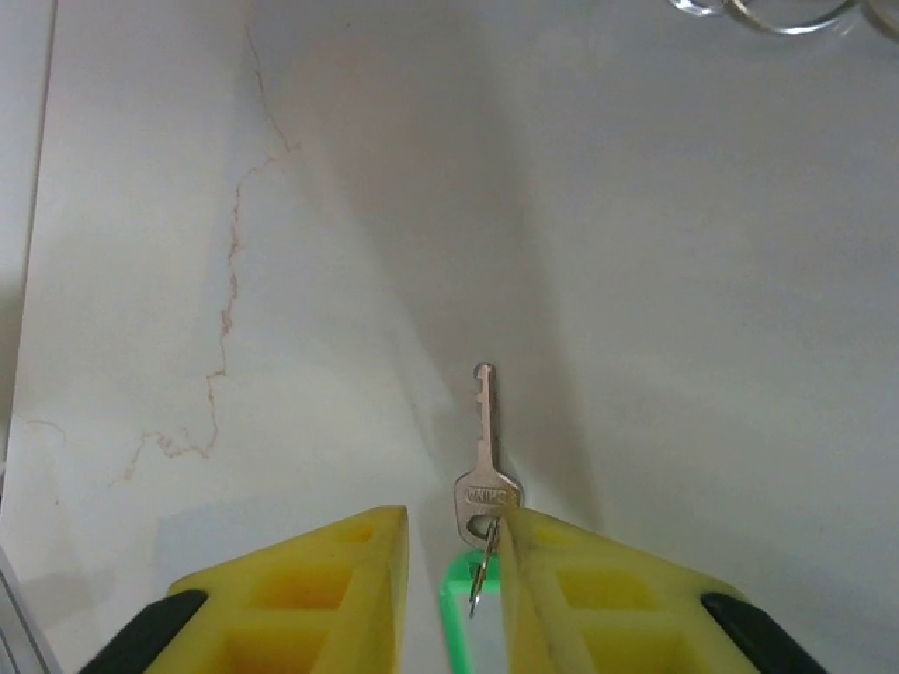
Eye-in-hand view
Prompt: My fingers need to get to the small silver key at (486, 443). Left or right, up or down, forward or back, by how much each?
Response: 0.2 in to the right, 0.2 in up, 0.7 in forward.

